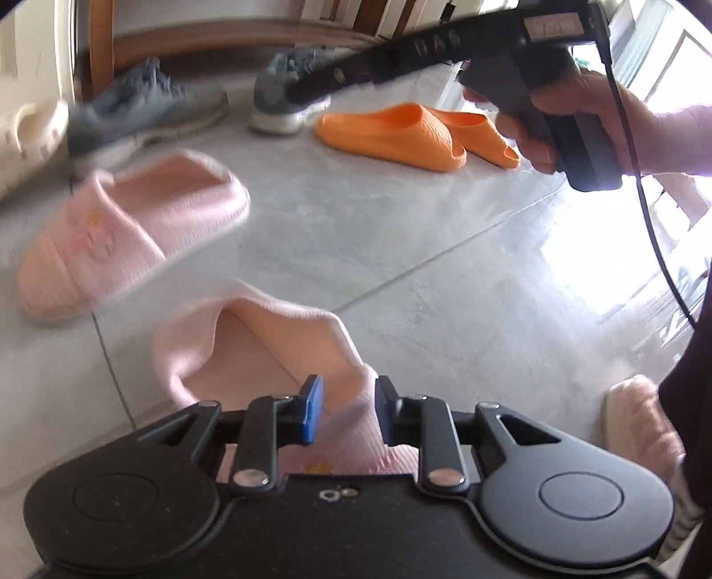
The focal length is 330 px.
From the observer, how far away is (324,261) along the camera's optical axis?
312 mm

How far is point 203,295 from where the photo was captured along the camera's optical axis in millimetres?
260

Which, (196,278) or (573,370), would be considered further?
(573,370)

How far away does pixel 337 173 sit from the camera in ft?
1.317

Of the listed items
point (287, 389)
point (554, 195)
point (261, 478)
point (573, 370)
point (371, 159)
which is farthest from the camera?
point (554, 195)

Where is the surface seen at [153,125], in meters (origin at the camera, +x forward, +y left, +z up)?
(0.292, 0.230, 0.206)

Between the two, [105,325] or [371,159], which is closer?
[105,325]

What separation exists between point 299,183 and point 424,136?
0.621 ft

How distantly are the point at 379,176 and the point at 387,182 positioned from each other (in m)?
0.015

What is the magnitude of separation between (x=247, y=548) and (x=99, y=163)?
0.397 meters

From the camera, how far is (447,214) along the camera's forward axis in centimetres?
40.9

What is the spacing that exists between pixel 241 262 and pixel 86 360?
166 mm

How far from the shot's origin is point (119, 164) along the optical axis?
287mm

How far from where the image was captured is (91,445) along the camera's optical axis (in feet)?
0.545

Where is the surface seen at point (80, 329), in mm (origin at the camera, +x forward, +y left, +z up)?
(209, 229, -22)

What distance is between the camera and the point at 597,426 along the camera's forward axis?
0.278 m

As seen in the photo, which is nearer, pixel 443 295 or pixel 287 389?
pixel 287 389

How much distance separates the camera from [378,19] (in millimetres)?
607

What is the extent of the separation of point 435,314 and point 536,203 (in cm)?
39.2

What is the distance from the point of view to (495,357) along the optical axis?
296 millimetres

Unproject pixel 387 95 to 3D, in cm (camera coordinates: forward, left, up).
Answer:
(66.1, -8.4, 48.2)

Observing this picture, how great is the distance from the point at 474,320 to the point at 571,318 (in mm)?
178

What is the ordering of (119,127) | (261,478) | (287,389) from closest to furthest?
(261,478), (287,389), (119,127)
